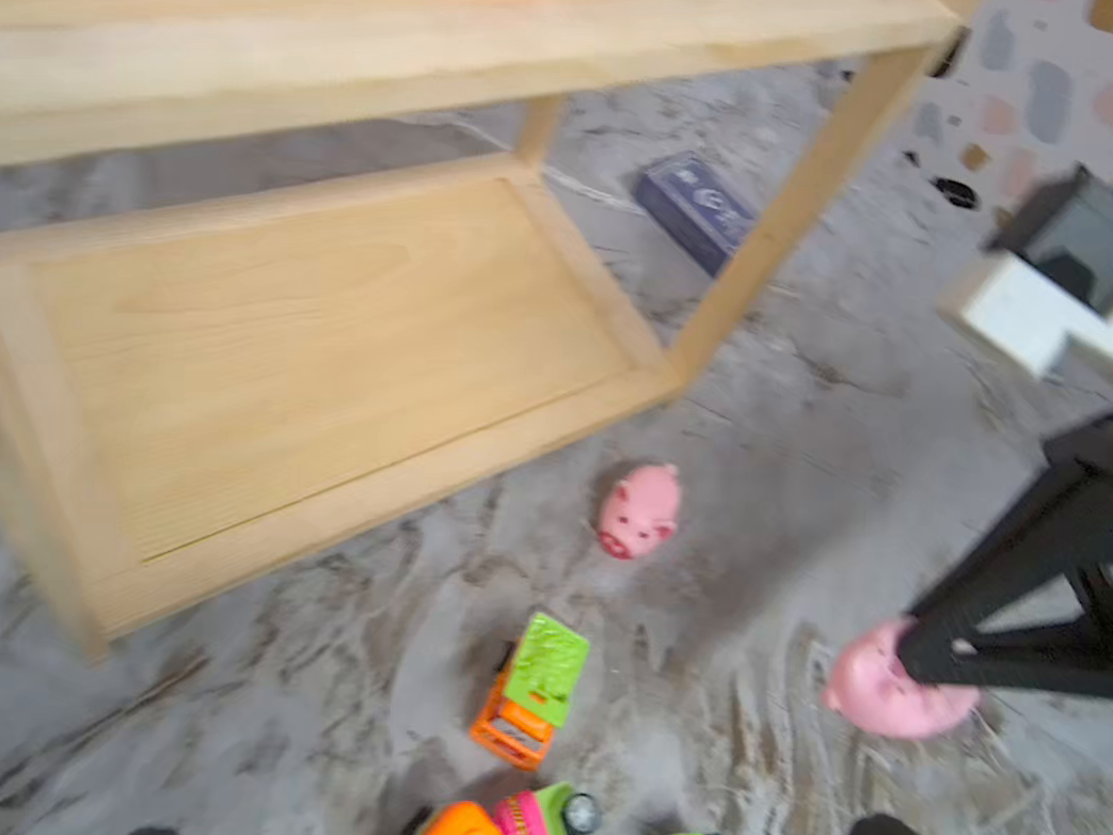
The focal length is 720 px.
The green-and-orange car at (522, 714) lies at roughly 270 mm from the camera.
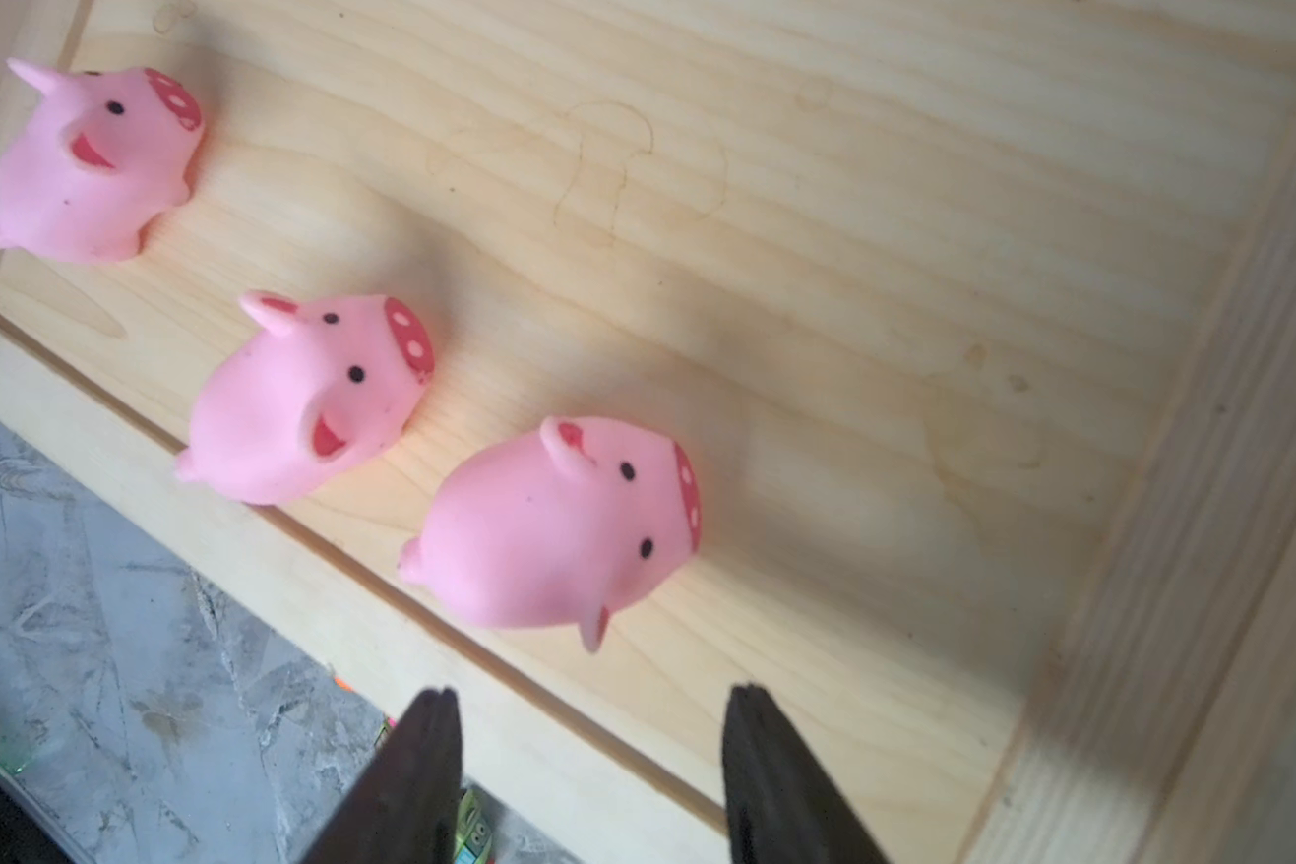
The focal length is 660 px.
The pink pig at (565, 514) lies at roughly 102 mm from the camera.
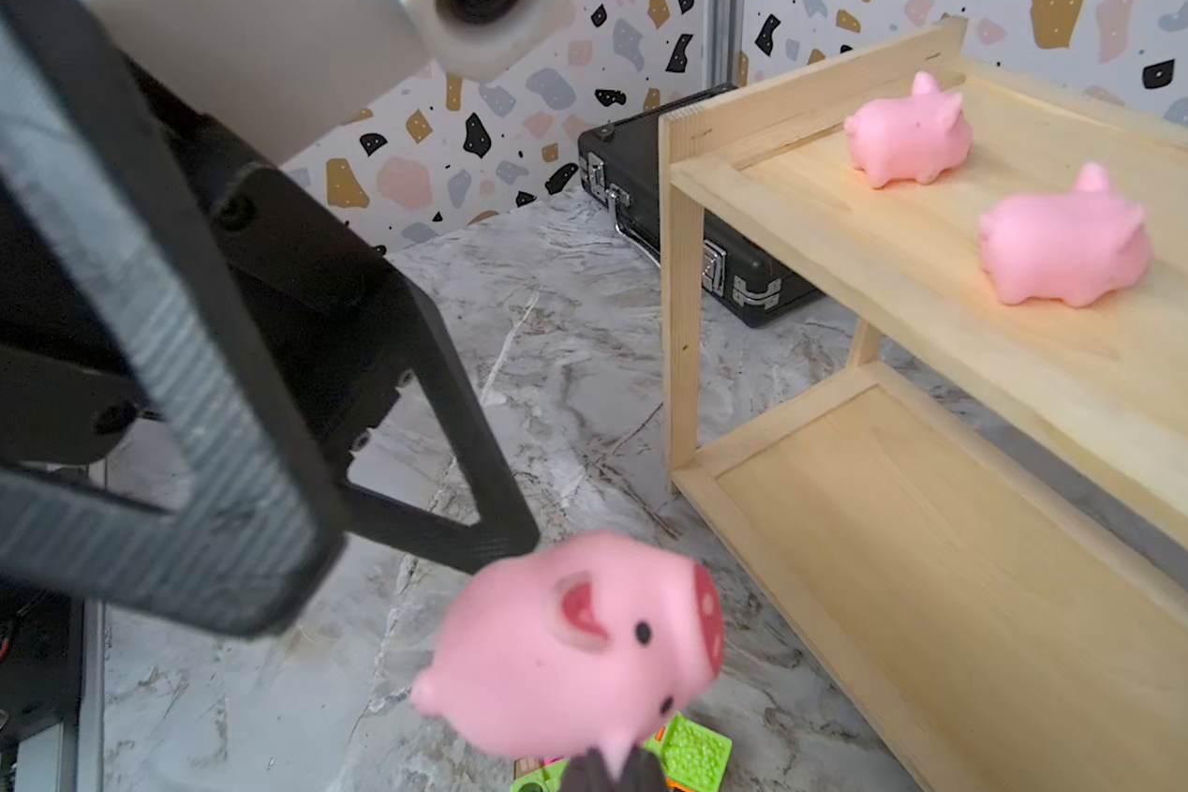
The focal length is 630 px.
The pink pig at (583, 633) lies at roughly 91 mm from the camera.
